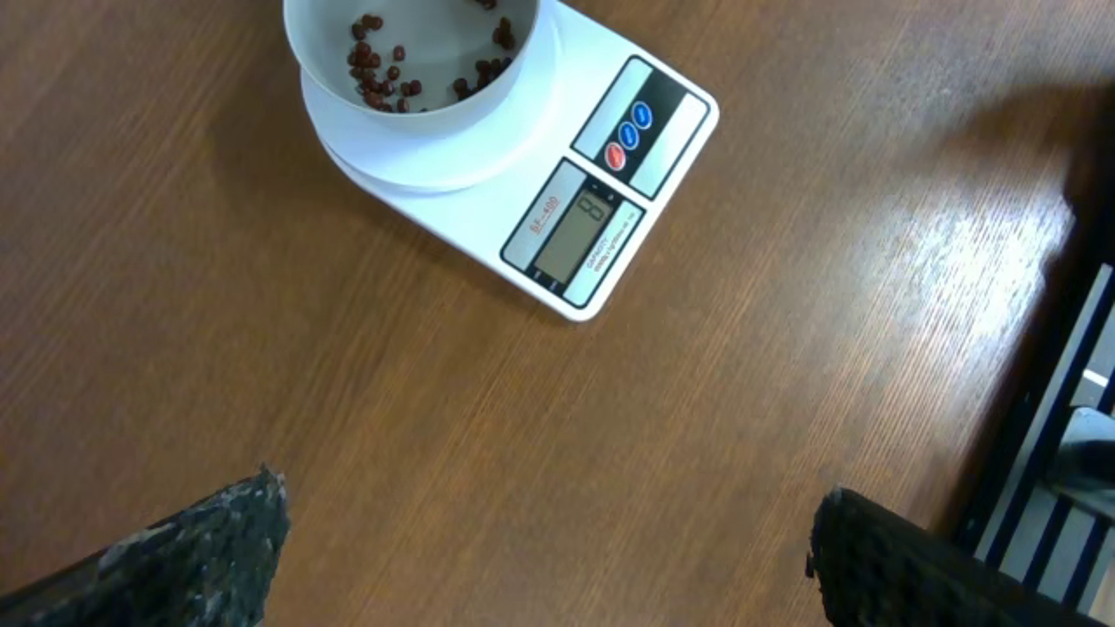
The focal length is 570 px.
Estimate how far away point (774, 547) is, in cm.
30.5
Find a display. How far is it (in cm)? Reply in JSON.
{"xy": [589, 211], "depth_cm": 31.4}
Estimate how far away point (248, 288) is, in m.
0.33
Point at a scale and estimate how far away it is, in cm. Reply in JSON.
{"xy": [544, 188], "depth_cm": 31.3}
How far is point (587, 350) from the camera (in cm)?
32.2
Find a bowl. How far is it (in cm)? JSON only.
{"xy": [443, 28], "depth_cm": 30.5}
